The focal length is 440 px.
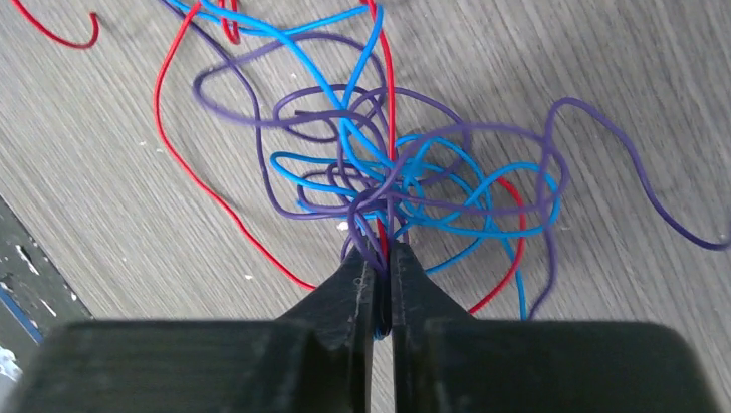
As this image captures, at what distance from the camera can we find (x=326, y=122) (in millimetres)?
162

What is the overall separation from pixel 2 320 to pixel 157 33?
248 millimetres

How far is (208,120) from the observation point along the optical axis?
183mm

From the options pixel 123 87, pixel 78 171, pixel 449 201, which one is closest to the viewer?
pixel 449 201

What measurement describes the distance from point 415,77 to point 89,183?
0.177 meters

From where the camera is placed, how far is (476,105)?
14.2cm

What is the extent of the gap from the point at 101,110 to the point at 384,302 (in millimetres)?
167

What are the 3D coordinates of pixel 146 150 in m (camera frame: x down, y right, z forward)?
(-0.025, -0.099, 0.202)

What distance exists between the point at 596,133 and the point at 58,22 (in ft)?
0.718

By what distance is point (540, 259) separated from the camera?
6.09 inches

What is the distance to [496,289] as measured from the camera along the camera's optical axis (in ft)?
0.539

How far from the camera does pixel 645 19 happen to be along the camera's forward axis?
11.5cm

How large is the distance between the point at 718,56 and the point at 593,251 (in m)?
0.069

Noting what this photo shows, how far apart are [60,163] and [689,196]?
0.274 meters

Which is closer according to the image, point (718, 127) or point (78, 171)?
point (718, 127)

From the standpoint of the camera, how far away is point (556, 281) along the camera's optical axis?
0.156 m

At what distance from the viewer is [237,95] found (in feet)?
0.569

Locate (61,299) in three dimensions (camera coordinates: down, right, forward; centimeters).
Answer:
(5.7, -18.5, 27.6)

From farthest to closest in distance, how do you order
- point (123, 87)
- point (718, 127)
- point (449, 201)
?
point (123, 87) → point (449, 201) → point (718, 127)

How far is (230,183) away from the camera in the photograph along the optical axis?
0.192 meters

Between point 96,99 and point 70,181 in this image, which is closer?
point 96,99

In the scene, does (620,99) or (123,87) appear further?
(123,87)

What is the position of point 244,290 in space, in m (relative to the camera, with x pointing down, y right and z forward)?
(0.041, -0.059, 0.216)
